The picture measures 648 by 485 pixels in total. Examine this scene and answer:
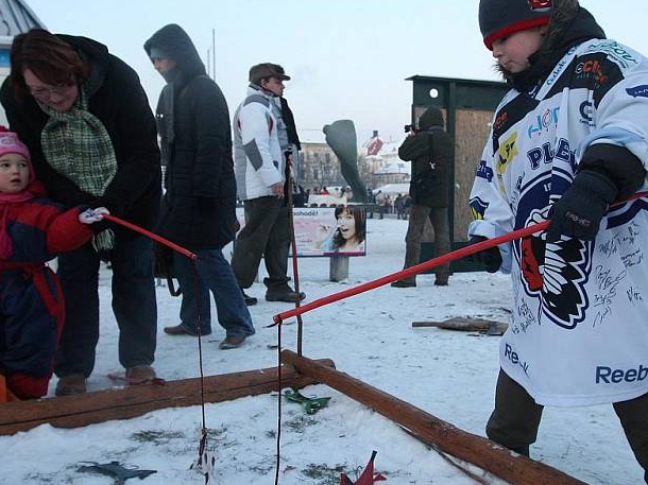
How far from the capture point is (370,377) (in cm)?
328

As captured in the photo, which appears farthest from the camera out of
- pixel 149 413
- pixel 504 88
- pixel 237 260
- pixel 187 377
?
pixel 504 88

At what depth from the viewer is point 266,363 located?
346cm

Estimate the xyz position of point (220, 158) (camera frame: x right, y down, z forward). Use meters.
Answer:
(-0.61, -0.50, 3.70)

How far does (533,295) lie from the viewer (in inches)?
72.5

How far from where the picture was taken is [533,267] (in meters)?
1.85

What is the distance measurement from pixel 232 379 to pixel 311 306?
4.03 ft

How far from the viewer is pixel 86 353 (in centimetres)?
300

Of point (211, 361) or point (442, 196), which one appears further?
point (442, 196)

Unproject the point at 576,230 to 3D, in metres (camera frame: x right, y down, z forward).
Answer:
(0.58, -0.03, 1.44)

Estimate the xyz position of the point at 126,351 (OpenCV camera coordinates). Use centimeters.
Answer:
(-103, 57, 323)

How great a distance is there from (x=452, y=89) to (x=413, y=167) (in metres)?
1.63

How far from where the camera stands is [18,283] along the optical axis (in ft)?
8.66

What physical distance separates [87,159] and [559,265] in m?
2.11

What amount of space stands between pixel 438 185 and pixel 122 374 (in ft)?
13.9

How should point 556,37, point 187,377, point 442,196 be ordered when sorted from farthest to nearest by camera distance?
point 442,196 > point 187,377 > point 556,37

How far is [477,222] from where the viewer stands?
2.10 metres

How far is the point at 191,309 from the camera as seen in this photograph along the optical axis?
4.30 meters

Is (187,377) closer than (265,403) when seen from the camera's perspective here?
No

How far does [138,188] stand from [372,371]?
155cm

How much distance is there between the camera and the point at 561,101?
1.74 metres

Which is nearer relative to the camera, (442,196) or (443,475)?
(443,475)

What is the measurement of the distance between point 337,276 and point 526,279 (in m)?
5.38
